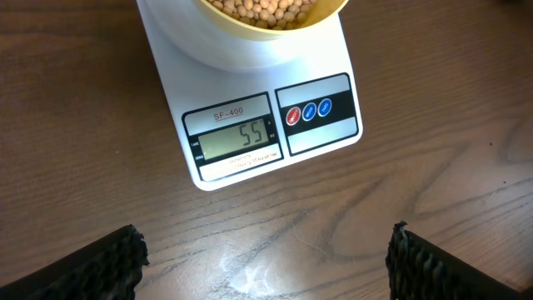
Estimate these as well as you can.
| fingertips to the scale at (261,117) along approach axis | 13 cm |
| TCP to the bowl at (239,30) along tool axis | 9 cm |
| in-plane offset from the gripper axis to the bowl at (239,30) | left by 2 cm / up by 7 cm |
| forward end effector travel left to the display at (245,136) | 12 cm |
